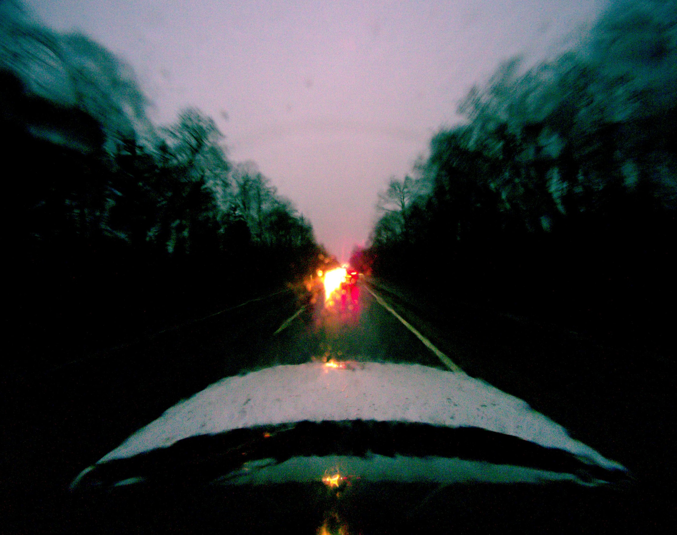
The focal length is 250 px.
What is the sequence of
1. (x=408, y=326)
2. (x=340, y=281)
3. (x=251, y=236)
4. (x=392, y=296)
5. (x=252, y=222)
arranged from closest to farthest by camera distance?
1. (x=408, y=326)
2. (x=392, y=296)
3. (x=340, y=281)
4. (x=251, y=236)
5. (x=252, y=222)

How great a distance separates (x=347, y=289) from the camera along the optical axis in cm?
2433

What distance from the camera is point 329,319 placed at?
753cm

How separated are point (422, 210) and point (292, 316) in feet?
70.3

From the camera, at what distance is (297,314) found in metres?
8.69

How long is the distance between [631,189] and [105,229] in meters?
30.7

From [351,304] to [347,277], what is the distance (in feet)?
8.21

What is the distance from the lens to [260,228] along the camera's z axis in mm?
41974

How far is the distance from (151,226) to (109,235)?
13.9 feet

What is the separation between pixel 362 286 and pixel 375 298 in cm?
1100

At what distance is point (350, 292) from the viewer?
24.1m

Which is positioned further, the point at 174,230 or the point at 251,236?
the point at 251,236

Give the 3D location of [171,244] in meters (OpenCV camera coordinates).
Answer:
(-13.73, -1.73, 20.30)

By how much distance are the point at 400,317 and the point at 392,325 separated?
41.8 inches

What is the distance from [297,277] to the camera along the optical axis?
54.7 meters

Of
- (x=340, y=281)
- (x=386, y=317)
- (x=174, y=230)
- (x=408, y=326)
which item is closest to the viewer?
(x=408, y=326)

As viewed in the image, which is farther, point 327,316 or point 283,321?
point 327,316

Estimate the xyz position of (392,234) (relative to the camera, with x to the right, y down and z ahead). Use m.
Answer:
(11.24, -7.04, 57.69)

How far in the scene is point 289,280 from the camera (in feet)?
150

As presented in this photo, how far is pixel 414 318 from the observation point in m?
7.86

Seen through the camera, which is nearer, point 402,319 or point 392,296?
point 402,319

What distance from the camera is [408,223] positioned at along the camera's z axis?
3473 cm

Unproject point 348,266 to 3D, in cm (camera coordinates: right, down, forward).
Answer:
(54, 1, 2424)
